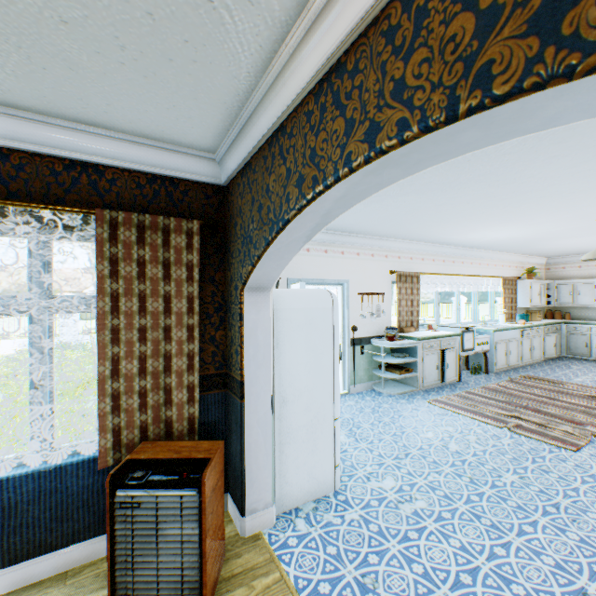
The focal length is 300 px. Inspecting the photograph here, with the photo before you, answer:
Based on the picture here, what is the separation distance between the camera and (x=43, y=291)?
2.18m

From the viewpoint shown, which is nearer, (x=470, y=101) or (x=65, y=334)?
(x=470, y=101)

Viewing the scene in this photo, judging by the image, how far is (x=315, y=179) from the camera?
4.76 ft

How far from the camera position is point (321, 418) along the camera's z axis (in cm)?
294

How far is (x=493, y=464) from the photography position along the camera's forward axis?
3463 mm

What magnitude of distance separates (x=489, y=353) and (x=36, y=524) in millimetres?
8521

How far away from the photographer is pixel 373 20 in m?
1.10

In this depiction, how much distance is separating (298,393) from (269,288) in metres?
1.05

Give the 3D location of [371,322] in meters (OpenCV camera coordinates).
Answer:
(1.55, 0.52, 6.31)

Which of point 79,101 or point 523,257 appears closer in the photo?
point 79,101

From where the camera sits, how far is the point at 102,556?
2270mm

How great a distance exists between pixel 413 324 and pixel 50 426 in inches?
253

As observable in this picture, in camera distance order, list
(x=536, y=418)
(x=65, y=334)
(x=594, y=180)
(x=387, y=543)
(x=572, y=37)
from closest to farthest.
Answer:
(x=572, y=37), (x=387, y=543), (x=594, y=180), (x=536, y=418), (x=65, y=334)

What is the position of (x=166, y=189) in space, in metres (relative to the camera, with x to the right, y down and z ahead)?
(-1.11, -0.91, 2.50)

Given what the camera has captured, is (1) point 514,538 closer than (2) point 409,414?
Yes

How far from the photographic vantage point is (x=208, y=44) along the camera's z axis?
1454 millimetres

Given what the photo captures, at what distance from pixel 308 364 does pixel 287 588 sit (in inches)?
62.2

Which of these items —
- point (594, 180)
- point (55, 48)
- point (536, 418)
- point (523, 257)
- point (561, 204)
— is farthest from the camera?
point (523, 257)

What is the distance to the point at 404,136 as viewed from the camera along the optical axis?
3.24 feet

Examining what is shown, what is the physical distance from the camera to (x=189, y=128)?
86.0 inches

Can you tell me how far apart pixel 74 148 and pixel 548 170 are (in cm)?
421

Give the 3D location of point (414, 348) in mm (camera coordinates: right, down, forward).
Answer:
(2361, 1025, 6020)

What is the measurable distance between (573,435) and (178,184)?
5768mm
